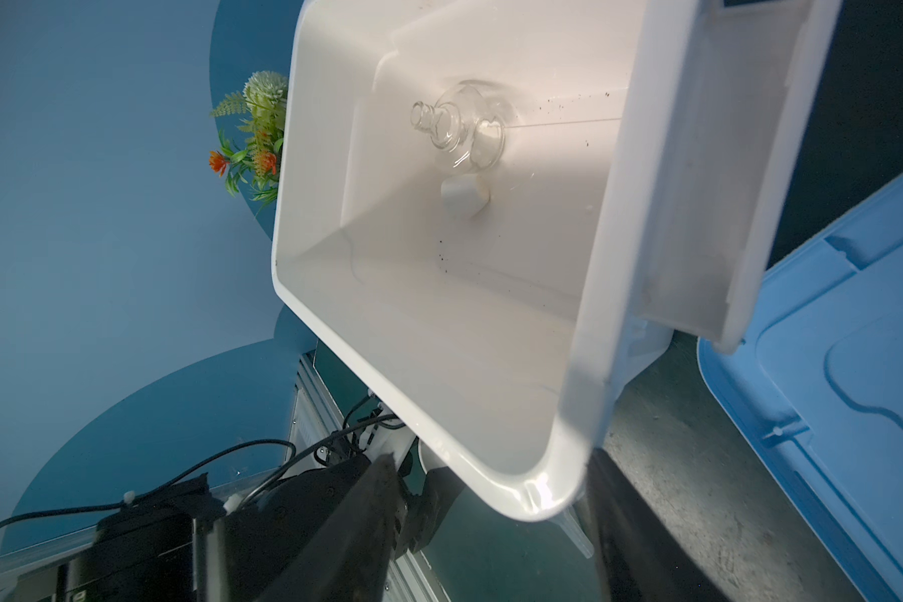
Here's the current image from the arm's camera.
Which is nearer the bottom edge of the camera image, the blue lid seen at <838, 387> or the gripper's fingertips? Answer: the gripper's fingertips
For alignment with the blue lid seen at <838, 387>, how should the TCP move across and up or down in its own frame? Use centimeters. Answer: 18.7 cm right / 4.1 cm down
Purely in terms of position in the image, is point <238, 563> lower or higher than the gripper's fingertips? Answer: lower
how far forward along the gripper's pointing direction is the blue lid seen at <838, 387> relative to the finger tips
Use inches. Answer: 2.8 in
